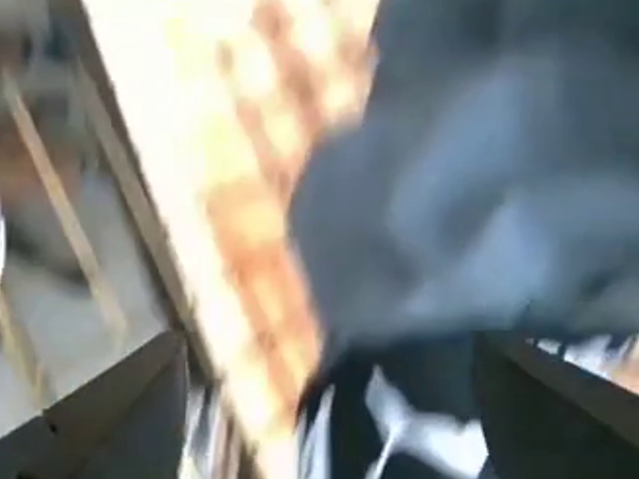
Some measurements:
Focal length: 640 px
* **forward distance from the gripper tips along the approach axis to the dark grey cloth at x=581, y=147:** 4.3 centimetres
* **sideways alignment to the dark grey cloth at x=581, y=147:** right by 5.6 centimetres
